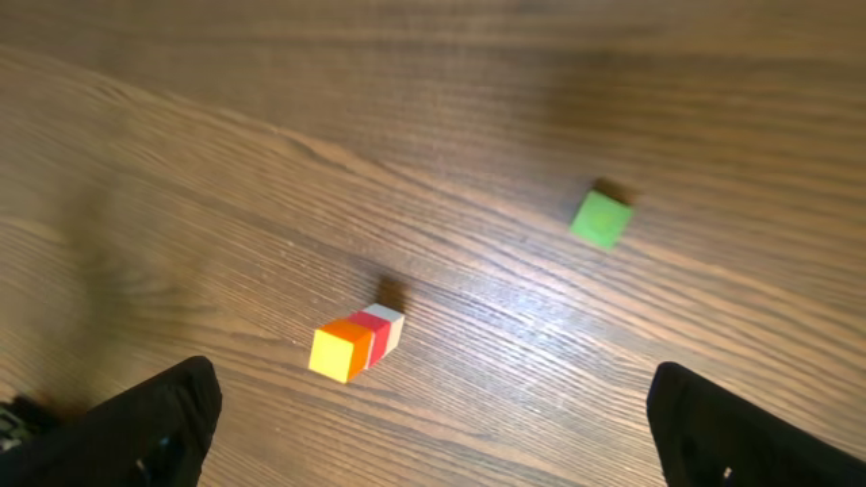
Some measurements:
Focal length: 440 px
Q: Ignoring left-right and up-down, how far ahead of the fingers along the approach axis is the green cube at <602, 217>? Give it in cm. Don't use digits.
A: Seventeen centimetres.
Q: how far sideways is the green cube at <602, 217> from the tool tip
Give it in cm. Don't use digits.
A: Nine centimetres to the right.
